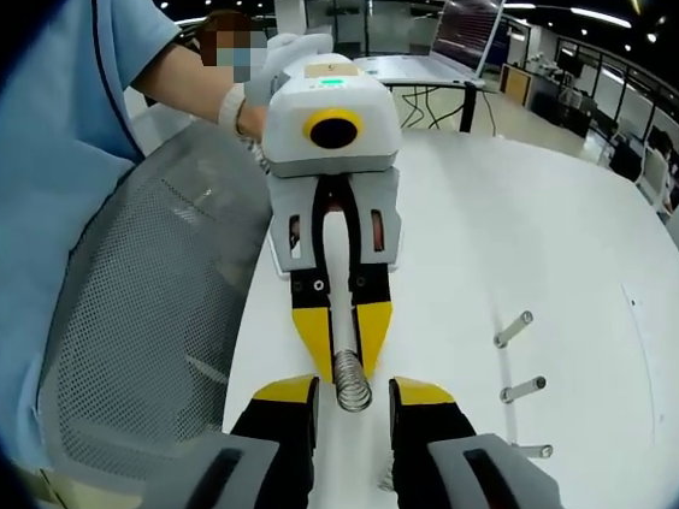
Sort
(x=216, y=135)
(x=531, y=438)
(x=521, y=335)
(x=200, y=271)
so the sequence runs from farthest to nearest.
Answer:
1. (x=216, y=135)
2. (x=200, y=271)
3. (x=521, y=335)
4. (x=531, y=438)

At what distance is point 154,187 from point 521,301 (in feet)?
1.427

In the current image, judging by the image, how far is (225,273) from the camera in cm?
29.6

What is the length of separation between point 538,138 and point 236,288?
11.504ft

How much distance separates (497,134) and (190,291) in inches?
118.58

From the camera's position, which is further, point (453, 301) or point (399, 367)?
point (453, 301)

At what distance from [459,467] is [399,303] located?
212 mm

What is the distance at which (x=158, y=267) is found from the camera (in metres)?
0.214

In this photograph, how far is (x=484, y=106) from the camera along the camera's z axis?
279.9cm

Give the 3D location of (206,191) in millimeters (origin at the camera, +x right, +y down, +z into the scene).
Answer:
(-173, -83, 294)

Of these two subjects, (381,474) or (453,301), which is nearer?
(381,474)

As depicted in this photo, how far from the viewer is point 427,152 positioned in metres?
0.451

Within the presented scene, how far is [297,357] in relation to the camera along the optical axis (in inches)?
8.78

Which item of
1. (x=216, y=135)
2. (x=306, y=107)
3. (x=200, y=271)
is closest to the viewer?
(x=306, y=107)

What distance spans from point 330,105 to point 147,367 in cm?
25.1

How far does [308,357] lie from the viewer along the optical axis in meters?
0.223

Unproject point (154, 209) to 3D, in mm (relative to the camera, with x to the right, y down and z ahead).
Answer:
(-201, -51, 222)

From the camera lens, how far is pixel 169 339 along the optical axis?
200 millimetres

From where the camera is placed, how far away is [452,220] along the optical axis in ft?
1.059

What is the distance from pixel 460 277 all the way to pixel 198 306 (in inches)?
11.60

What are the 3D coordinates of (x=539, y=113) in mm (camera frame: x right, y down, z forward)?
(3220, -2385, 2714)

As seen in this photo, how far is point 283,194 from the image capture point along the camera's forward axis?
0.473ft
